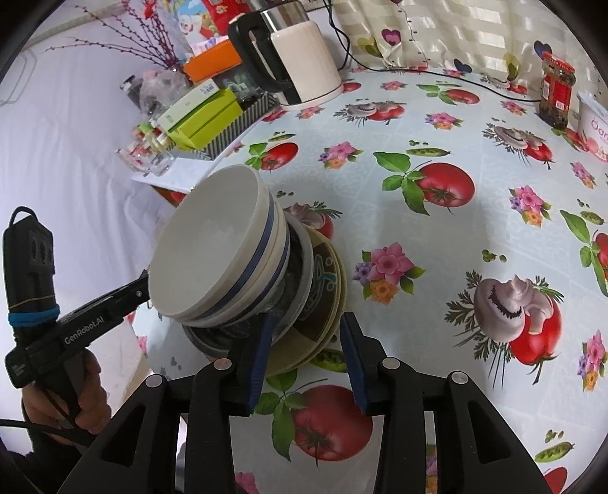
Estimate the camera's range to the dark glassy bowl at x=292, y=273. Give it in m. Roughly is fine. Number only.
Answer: 0.15
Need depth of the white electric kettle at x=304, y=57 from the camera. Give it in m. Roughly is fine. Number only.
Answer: 0.31
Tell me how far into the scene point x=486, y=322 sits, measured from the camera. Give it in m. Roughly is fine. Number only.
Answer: 0.14
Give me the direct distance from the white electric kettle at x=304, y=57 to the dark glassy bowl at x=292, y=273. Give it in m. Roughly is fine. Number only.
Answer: 0.40
